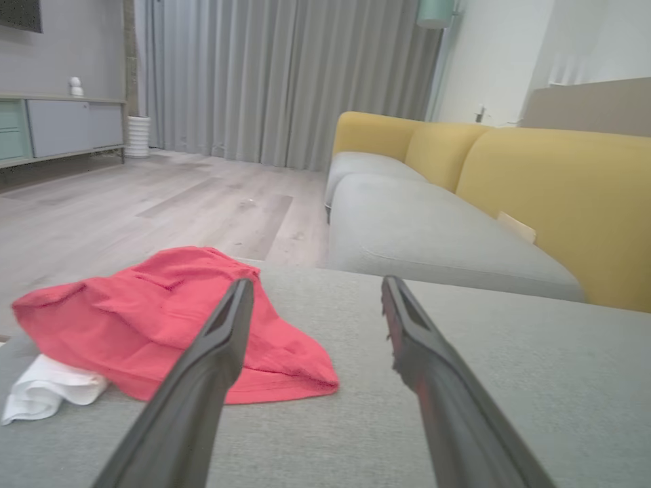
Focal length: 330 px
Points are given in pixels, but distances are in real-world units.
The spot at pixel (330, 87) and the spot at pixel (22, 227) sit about 10.1 feet from each other.
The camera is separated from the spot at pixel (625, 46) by 4.8 feet.
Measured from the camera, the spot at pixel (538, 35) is 5.7 feet away.
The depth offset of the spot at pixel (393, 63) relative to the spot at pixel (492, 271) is 9.2 feet.
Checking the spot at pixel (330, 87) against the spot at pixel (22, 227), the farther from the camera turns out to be the spot at pixel (330, 87).
